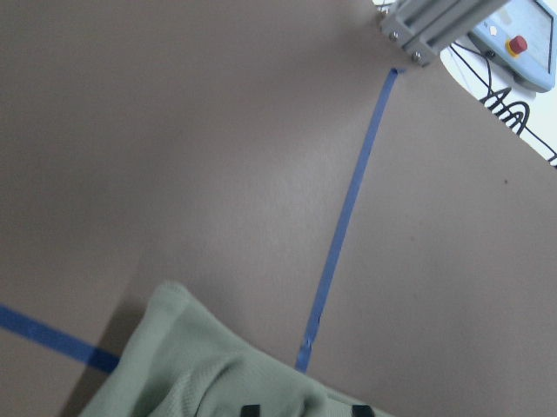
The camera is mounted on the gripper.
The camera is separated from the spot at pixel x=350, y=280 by 32.9 centimeters.
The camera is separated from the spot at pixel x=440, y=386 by 34.5 centimeters.
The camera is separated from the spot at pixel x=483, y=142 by 46.5 centimeters.
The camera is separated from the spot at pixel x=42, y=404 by 21.3 centimeters.
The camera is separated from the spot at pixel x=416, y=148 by 40.8 centimeters.
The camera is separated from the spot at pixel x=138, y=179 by 27.0 centimeters.
